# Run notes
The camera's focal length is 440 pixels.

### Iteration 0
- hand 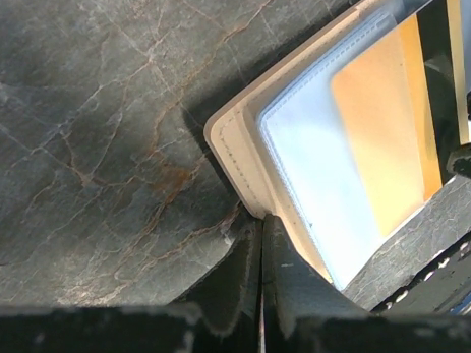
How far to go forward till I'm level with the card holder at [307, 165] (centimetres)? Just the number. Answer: 0.8
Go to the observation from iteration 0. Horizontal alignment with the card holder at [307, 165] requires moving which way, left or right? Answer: right

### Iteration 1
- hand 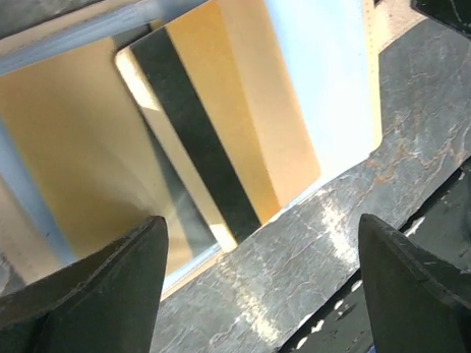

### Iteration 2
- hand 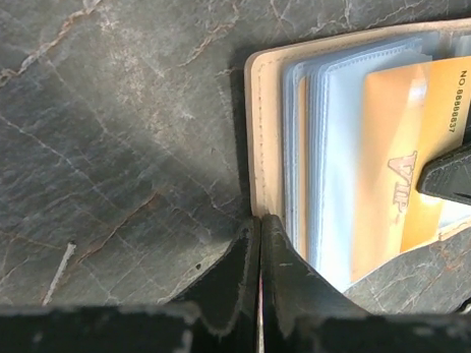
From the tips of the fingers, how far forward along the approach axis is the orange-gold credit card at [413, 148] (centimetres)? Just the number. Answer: 3.2
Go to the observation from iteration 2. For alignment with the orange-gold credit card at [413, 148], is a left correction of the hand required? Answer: no
